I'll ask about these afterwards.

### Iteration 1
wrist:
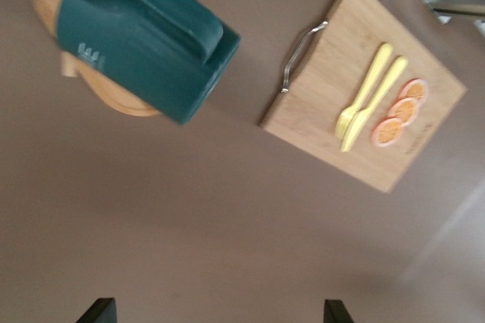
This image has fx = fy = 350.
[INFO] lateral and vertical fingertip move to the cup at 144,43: left: 4.7 cm, up: 14.3 cm
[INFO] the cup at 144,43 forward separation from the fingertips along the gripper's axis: 5.5 cm

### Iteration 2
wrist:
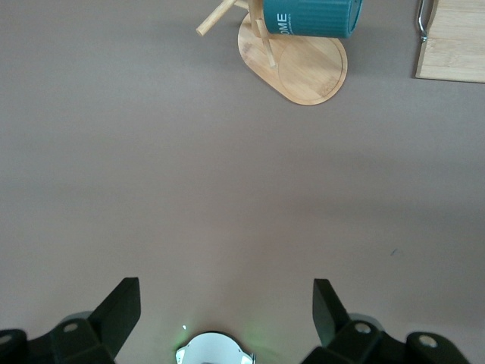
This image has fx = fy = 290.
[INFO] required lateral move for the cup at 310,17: right
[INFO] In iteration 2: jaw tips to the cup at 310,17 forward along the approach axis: 17.9 cm
